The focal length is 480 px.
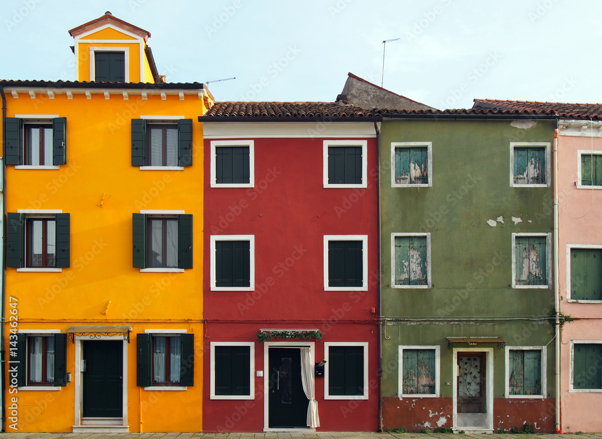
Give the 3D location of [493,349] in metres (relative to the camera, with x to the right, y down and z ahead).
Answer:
(5.47, 3.71, 13.78)

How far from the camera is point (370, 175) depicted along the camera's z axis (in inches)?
557

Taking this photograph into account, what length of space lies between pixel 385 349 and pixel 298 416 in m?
3.13

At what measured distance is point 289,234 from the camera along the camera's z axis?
14055mm

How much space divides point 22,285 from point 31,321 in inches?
41.4

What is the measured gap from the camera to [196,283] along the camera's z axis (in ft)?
45.5

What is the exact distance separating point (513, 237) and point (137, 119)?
11.4 m

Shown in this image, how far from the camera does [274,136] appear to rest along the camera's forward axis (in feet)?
46.5

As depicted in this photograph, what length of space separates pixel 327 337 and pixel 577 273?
295 inches

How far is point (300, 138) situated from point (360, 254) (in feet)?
12.5

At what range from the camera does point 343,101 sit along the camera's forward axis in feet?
61.9

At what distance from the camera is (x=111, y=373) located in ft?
45.0

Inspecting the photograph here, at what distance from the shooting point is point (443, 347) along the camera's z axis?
1381 centimetres

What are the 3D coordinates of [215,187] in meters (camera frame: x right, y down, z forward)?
(-2.47, -0.93, 14.02)

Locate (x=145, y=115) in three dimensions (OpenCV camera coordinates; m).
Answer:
(-4.49, -3.01, 14.05)

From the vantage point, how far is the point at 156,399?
44.6 feet

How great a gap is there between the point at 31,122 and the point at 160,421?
30.7 feet

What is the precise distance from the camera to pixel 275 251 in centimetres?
1401
